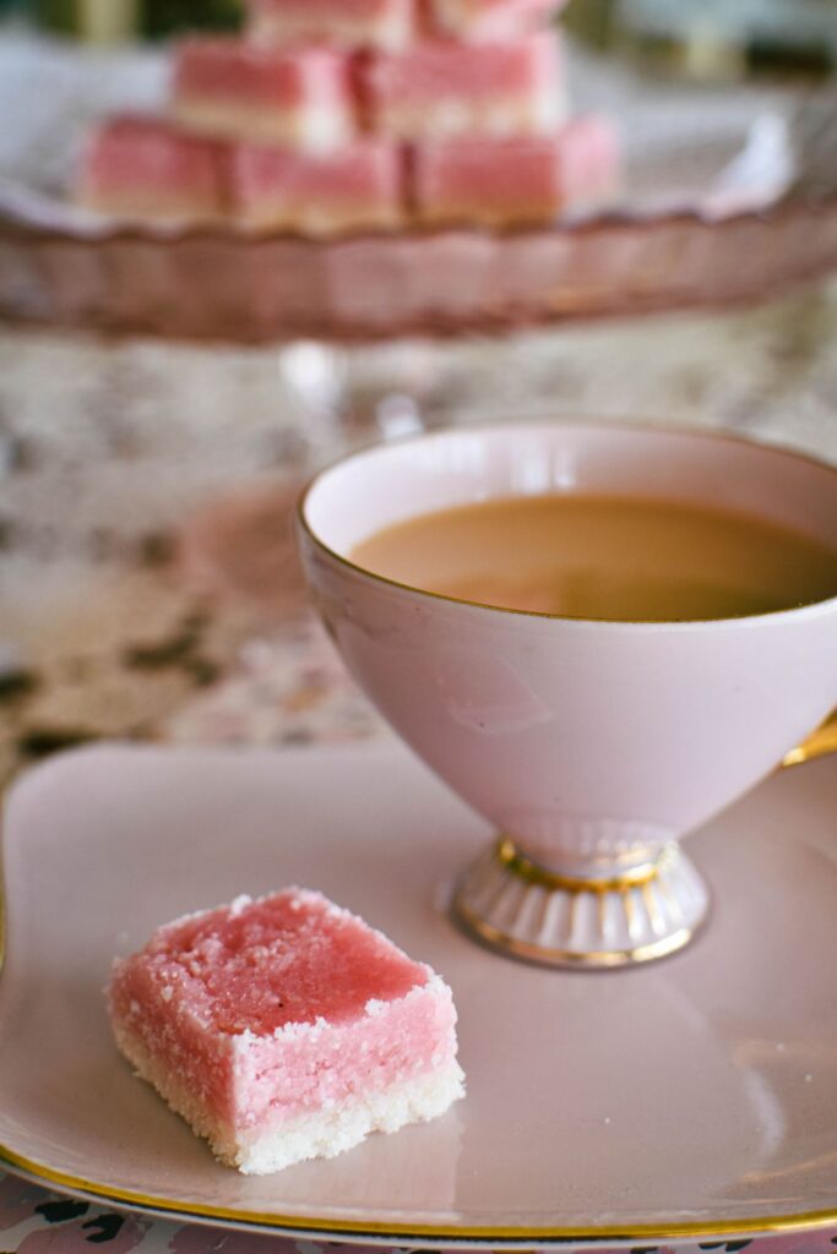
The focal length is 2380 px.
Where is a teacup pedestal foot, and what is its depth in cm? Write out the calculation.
Pixel: (582, 908)
Endpoints: (452, 905), (705, 910)
Apparent size = sqrt((705 - 452)**2 + (910 - 905)**2) = 253 px
Physical size ~ 3.8 cm
Depth = focal length * physical size / apparent size = 2380 * 3.8 / 253 = 35.7 cm
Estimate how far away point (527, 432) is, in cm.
38.8
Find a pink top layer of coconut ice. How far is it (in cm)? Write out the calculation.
Pixel: (276, 964)
Endpoints: (125, 964), (427, 970)
Apparent size = sqrt((427 - 125)**2 + (970 - 964)**2) = 302 px
Physical size ~ 4.0 cm
Depth = focal length * physical size / apparent size = 2380 * 4.0 / 302 = 31.5 cm
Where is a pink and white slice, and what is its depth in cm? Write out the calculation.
Pixel: (286, 1030)
Endpoints: (108, 994), (460, 1067)
Apparent size = sqrt((460 - 108)**2 + (1067 - 994)**2) = 359 px
Physical size ~ 4.6 cm
Depth = focal length * physical size / apparent size = 2380 * 4.6 / 359 = 30.5 cm
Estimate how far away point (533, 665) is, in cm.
31.6
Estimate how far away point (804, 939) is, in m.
0.354
